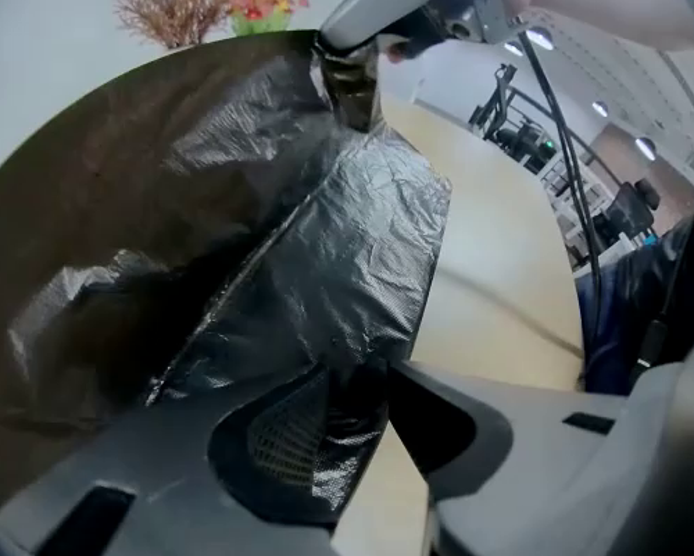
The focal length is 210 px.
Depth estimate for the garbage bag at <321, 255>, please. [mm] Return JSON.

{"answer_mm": 128}

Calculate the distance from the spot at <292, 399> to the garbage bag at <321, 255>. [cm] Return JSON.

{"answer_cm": 8.2}

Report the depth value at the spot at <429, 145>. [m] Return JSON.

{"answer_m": 0.257}

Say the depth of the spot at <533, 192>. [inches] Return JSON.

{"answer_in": 11.0}

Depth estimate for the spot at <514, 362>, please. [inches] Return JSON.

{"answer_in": 5.1}

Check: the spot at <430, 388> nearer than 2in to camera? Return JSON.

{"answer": false}

